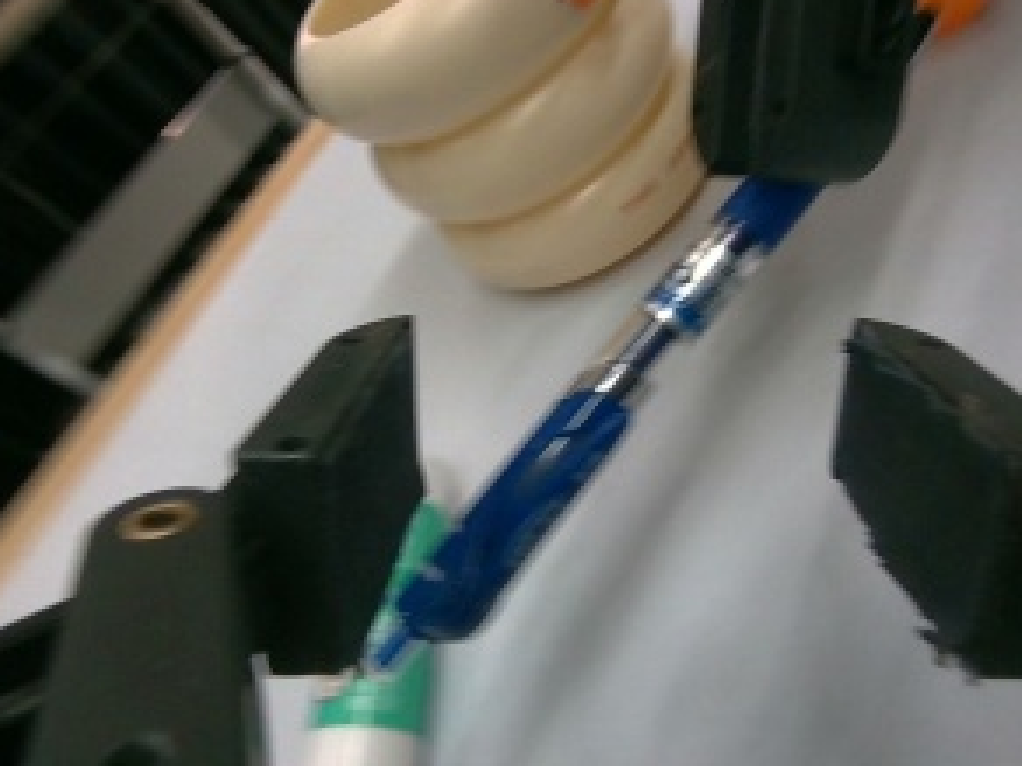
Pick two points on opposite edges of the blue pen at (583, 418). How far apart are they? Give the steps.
Real size ~ 1.2 cm
Edges: (560, 400), (615, 444)
Size in pixels = sqrt((615 - 560)**2 + (444 - 400)**2) = 70 px
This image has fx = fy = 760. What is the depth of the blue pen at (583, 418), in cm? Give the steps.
Depth = focal length * real size / size in pixels = 760 * 1.2 / 70 = 13.0 cm
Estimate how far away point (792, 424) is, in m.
0.18
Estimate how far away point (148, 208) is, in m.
1.62
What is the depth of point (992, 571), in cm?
7.1
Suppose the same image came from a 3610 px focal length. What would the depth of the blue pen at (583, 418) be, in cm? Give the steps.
Depth = focal length * real size / size in pixels = 3610 * 1.2 / 70 = 61.9 cm
